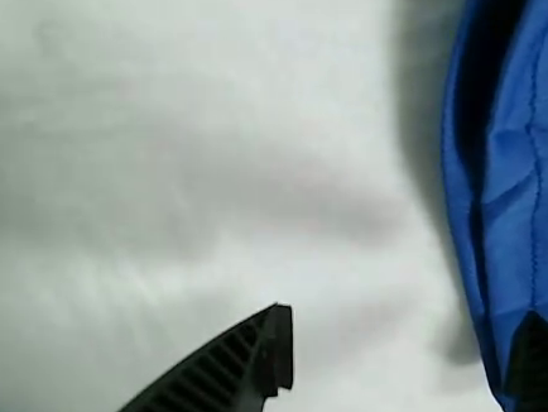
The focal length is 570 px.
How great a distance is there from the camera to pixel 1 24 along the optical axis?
108mm

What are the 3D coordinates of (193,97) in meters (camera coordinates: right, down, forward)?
(-0.016, -0.021, 0.117)

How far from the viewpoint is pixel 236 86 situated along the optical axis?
4.56 inches

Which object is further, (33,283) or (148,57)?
(33,283)

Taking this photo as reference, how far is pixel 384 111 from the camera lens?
12.0 centimetres

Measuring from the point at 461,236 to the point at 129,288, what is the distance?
81 millimetres

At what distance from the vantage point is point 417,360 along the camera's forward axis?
0.162 metres

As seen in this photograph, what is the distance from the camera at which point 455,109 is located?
0.113m

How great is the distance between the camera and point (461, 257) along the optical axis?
0.442ft

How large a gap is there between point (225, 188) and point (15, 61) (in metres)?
0.046

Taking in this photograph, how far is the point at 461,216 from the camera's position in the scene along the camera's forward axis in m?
0.127

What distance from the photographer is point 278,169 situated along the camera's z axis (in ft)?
0.414

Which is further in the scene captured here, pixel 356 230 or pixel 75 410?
pixel 75 410

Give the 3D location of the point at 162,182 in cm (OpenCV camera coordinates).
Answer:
(-2.4, -0.5, 12.6)

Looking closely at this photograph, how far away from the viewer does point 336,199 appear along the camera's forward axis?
5.16 inches

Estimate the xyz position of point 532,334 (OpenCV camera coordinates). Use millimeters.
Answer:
(53, 26, 112)

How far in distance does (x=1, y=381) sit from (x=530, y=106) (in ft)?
0.481

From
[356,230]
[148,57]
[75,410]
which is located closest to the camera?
[148,57]

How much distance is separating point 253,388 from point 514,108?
0.245 feet

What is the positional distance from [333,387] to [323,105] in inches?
3.49

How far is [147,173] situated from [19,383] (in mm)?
75

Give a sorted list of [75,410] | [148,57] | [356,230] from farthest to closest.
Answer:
[75,410] → [356,230] → [148,57]

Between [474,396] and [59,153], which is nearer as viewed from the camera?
[59,153]
